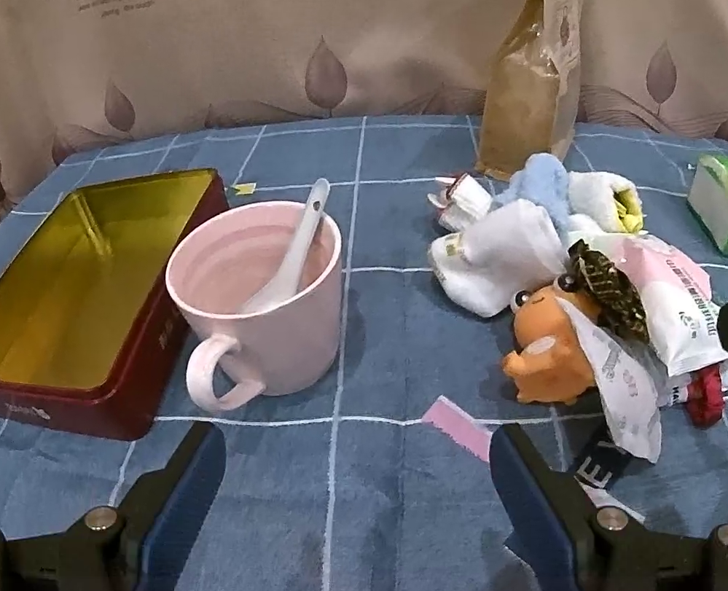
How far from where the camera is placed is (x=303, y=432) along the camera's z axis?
0.237m

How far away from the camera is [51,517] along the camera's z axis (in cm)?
19.5

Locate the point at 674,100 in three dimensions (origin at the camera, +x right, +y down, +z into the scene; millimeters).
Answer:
(436, -276, 472)

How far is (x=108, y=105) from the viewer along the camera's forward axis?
0.521 meters

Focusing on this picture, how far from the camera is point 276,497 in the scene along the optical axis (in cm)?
20.9

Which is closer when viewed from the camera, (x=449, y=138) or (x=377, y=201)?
(x=377, y=201)

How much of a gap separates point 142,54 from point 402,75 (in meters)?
0.339

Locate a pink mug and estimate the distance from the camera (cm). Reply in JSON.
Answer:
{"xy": [285, 344], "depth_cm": 22.2}

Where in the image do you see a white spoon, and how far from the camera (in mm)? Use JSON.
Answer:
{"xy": [294, 254], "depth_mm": 257}

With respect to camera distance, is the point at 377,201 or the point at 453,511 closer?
the point at 453,511

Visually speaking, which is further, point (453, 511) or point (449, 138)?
point (449, 138)

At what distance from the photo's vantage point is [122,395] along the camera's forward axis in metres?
0.220

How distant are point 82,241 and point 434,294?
350 millimetres

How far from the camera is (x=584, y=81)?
478mm

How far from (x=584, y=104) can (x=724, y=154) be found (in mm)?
228

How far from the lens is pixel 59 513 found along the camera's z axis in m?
0.198

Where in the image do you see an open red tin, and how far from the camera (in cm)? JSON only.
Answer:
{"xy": [87, 304], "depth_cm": 32.6}

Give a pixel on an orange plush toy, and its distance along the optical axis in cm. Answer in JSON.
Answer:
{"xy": [546, 349], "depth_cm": 22.0}

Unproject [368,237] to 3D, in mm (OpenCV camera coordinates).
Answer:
(4, -46, 358)

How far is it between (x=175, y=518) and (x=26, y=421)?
0.263 metres

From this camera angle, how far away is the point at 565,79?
1.217 ft
